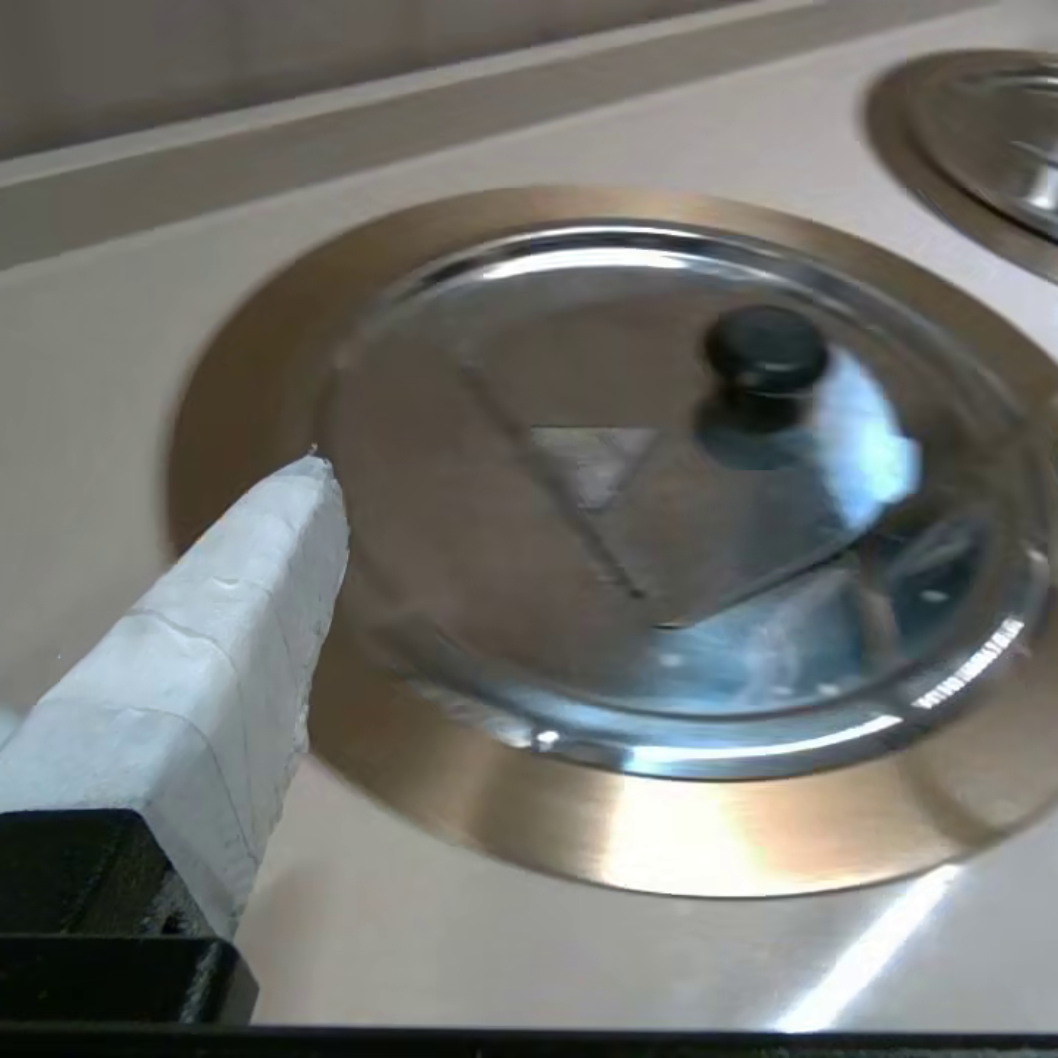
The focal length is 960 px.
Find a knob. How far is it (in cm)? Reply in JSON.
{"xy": [764, 343], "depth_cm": 30.1}
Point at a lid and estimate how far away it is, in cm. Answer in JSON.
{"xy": [679, 582], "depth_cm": 26.4}
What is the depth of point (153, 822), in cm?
7.5
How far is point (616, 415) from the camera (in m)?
0.309
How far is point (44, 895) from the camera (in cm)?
6.7
